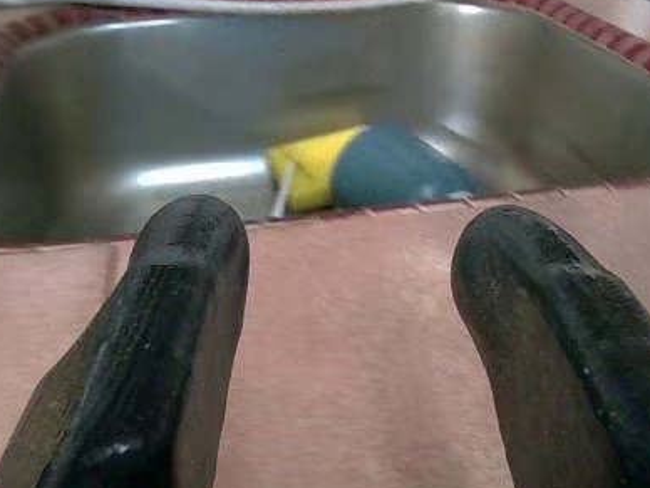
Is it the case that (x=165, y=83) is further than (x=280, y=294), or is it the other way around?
(x=165, y=83)

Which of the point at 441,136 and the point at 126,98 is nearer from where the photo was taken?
the point at 126,98

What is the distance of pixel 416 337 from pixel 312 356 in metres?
0.030

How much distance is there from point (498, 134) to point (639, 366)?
1.718 feet

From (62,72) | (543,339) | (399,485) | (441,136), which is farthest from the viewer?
(441,136)

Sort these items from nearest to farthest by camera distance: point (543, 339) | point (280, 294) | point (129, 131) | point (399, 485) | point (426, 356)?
point (543, 339) → point (399, 485) → point (426, 356) → point (280, 294) → point (129, 131)

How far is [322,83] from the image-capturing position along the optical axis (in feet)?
1.820

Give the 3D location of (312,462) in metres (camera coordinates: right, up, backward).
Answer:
(-0.003, -0.050, -0.161)

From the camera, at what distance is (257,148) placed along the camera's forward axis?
22.52 inches

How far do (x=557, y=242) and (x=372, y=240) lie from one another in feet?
0.479

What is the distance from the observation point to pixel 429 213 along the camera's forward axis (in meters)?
0.250

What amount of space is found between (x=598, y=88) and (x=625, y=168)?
6.0cm

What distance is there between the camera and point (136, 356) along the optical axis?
6.5 cm

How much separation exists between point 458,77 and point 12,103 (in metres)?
0.348

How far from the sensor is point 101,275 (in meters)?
0.217

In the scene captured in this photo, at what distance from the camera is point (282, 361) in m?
0.187

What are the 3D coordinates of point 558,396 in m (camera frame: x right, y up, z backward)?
(0.025, -0.016, -0.073)

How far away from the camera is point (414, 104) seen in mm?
581

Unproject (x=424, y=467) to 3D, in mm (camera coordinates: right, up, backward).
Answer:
(23, -51, -160)

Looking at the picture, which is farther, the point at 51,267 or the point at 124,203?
the point at 124,203

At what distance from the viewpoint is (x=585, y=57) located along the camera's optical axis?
46.0cm

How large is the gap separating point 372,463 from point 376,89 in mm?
448

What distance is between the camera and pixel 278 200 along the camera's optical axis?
53.1cm
